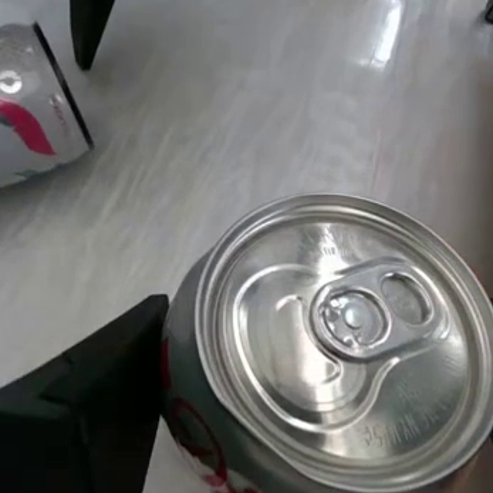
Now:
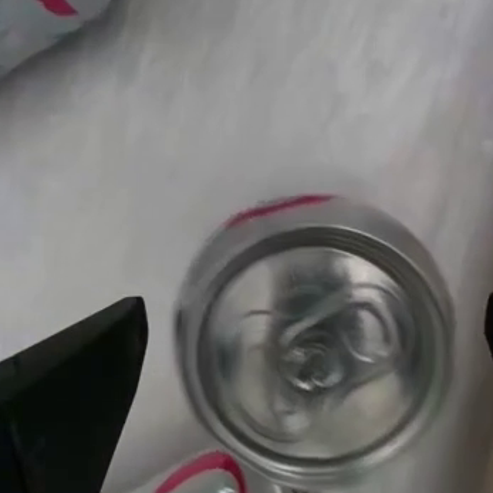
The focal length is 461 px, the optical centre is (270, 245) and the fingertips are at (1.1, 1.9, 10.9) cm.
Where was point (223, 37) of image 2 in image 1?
[183, 195]
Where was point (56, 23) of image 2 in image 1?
[31, 161]
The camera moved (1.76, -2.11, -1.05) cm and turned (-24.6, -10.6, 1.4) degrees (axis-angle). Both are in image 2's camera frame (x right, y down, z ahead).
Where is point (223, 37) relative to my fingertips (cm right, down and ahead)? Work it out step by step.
In image 1: (183, 195)
Lens distortion: small
With the camera's turn undone = (183, 195) rotated by (24.6, 10.6, -1.4) degrees = (260, -25)
Disparity in y = -25 − 37 = -62 px
Pixels from centre = -25 − 245 = -270 px
Depth = (focal length × move down − pixels from centre × move ahead) ÷ disparity = (461 × (-2.11) − (-270) × (-1.05)) ÷ (-62) = (-972.71 − 283.5) ÷ (-62) = -1256.21 ÷ (-62) = 20.3 cm
Right of the camera = (x − centre x) × depth ÷ focal length = (223 − 270) × 20.3 ÷ 461 = -2.1 cm
Down from the camera = (y − centre y) × depth ÷ focal length = (37 − 245) × 20.3 ÷ 461 = -9.2 cm
Offset = (right, down, depth) − fingertips = (-2.1, -9.2, 20.3) − (1.1, 1.9, 10.9) = (-3.2, -11.1, 9.4) cm
Would closing now pinch that exact spot? no
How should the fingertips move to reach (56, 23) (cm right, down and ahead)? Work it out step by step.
In image 1: (31, 161)
Lens distortion: small
With the camera's turn undone = (31, 161) rotated by (24.6, 10.6, -1.4) degrees = (94, -53)
Disparity in y = -53 − 23 = -76 px
Pixels from centre = -53 − 245 = -298 px
Depth = (focal length × move down − pixels from centre × move ahead) ÷ disparity = (461 × (-2.11) − (-298) × (-1.05)) ÷ (-76) = (-972.71 − 312.9) ÷ (-76) = -1285.61 ÷ (-76) = 16.9 cm
Right of the camera ≈ -8.0 cm
Down from the camera ≈ -8.3 cm
Offset = (right, down, depth) − fingertips = (-8.0, -8.3, 16.9) − (1.1, 1.9, 10.9) = (-9.1, -10.2, 6.0) cm
Would closing now pinch that exact spot? no
